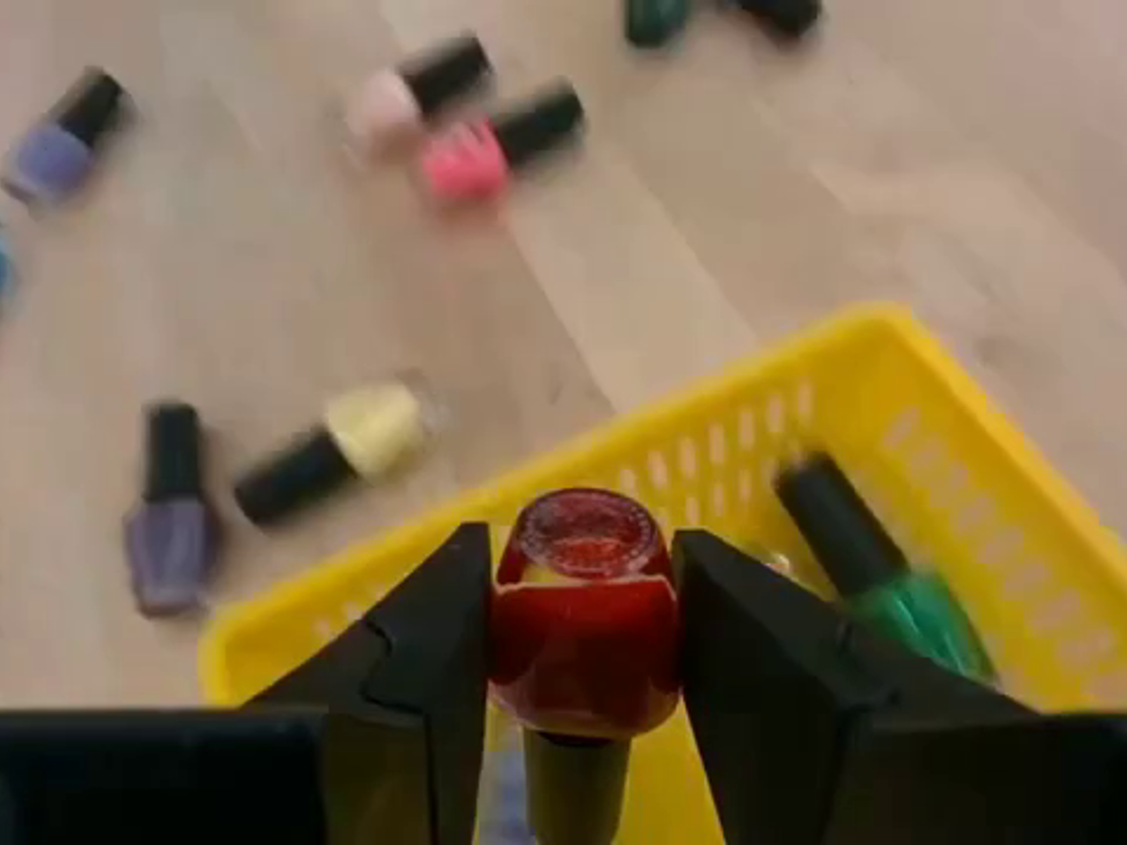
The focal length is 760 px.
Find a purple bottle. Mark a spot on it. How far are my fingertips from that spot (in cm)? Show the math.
Where the fingertips would meet: pixel (575, 554), depth: about 10.9 cm
Purple bottle: pixel (52, 160), depth: about 28.8 cm
Forward = object depth - fingertip depth = 28.8 - 10.9 = 17.9 cm
Right of the fingertips: about -18.3 cm
Down from the fingertips: about -12.0 cm
Distance = sqrt(forward^2 + right^2 + down^2) = sqrt(17.9^2 + (-18.3)^2 + (-12.0)^2) = 28.3 cm
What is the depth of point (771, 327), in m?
0.216
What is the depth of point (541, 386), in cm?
22.1
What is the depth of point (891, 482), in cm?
16.1
